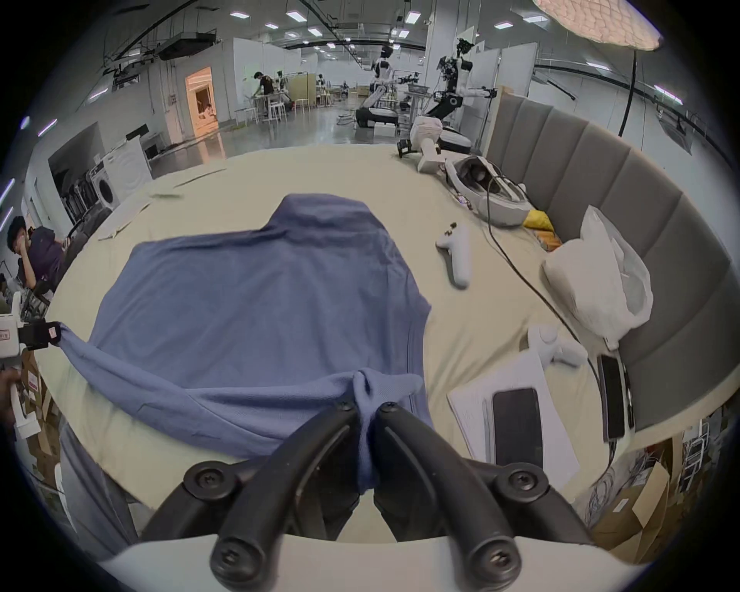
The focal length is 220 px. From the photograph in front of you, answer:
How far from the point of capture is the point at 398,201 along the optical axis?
46.4 cm

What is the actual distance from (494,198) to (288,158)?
2.209ft

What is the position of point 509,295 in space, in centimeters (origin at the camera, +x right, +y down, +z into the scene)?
(23.6, -0.1, 32.3)

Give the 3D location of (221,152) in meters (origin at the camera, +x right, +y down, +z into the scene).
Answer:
(-2.490, -2.406, 2.563)

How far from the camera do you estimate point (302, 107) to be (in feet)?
13.941

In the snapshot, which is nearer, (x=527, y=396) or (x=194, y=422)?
(x=194, y=422)

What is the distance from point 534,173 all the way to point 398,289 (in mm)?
643

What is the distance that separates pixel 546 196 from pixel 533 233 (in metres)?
0.168

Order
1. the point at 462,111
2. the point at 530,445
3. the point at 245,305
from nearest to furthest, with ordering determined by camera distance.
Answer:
the point at 530,445, the point at 245,305, the point at 462,111

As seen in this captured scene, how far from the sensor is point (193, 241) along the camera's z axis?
1.156 ft

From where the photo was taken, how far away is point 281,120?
12.018 feet

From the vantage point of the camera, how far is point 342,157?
0.646 metres

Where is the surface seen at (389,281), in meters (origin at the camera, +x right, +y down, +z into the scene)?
(0.026, -0.021, 0.304)

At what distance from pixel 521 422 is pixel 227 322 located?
40.3 centimetres

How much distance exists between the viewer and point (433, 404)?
222mm

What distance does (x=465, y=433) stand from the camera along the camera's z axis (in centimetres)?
20.0

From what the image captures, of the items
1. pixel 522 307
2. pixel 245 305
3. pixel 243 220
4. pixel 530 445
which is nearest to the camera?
pixel 530 445

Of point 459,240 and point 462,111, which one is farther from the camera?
point 462,111

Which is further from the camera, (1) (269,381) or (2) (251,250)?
(2) (251,250)

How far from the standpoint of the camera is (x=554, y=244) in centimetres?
40.9

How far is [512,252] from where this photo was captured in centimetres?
39.1

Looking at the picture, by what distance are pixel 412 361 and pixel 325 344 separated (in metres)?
0.104

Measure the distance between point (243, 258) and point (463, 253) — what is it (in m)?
0.368
